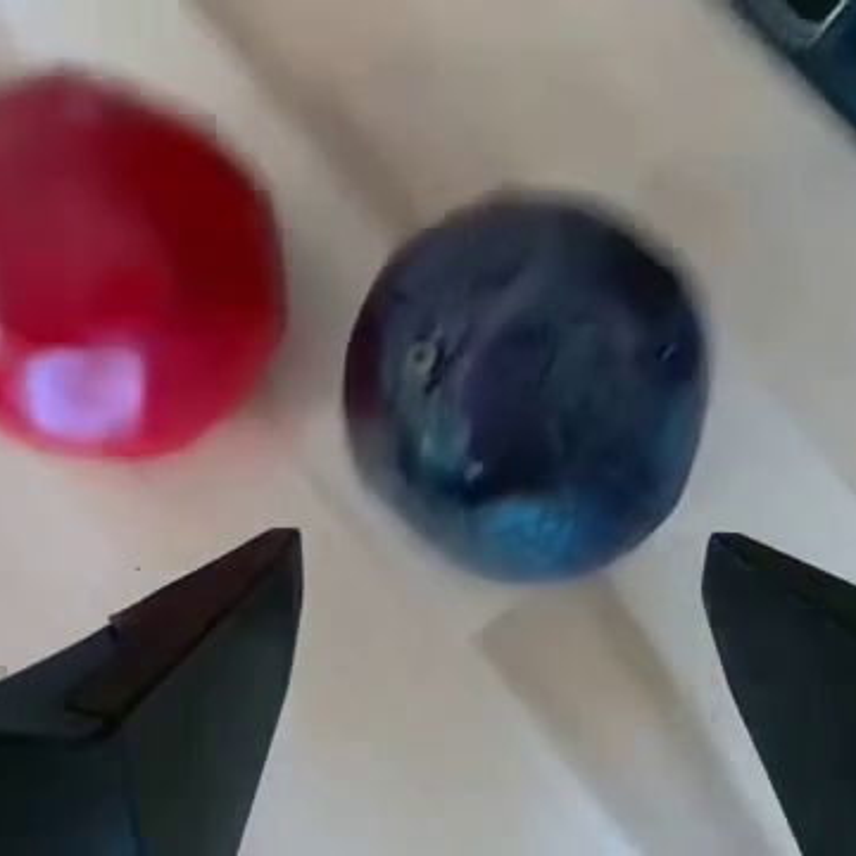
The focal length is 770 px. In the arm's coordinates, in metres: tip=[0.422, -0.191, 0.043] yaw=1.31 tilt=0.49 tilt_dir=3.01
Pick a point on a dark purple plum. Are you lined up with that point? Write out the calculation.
Dark purple plum: at (521, 379)
Where the gripper would land: (520, 567)
Offset right in the image ~ 0.000 m
Offset up in the image ~ 0.026 m
Image right, in the arm's axes = (cos(yaw), sin(yaw)) = (cos(1.31), sin(1.31)) = (0.258, 0.966)
Image up, in the arm's axes = (-sin(yaw), cos(yaw)) = (-0.966, 0.258)
Move = offset right * image right + offset up * image up = 0.000 * (0.258, 0.966) + 0.026 * (-0.966, 0.258) = (-0.025, 0.007) m
New position = tip + move = (0.422, -0.191) + (-0.025, 0.007) = (0.397, -0.184) m
Distance to move = sqrt((-0.025)**2 + 0.007**2) = 0.026 m
Lined up (within 0.02 m)? 0.026 >= 0.02, so no
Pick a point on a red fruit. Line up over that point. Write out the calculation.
Red fruit: at (74, 262)
Where the gripper would land: (520, 567)
Offset right in the image ~ -0.065 m
Offset up in the image ~ 0.044 m
Image right, in the arm's axes = (cos(yaw), sin(yaw)) = (cos(1.31), sin(1.31)) = (0.258, 0.966)
Image up, in the arm's axes = (-sin(yaw), cos(yaw)) = (-0.966, 0.258)
Move = offset right * image right + offset up * image up = -0.065 * (0.258, 0.966) + 0.044 * (-0.966, 0.258) = (-0.059, -0.051) m
New position = tip + move = (0.422, -0.191) + (-0.059, -0.051) = (0.363, -0.242) m
Distance to move = sqrt((-0.059)**2 + (-0.051)**2) = 0.078 m
Lined up before the move (within 0.02 m)? 0.078 >= 0.02, so no
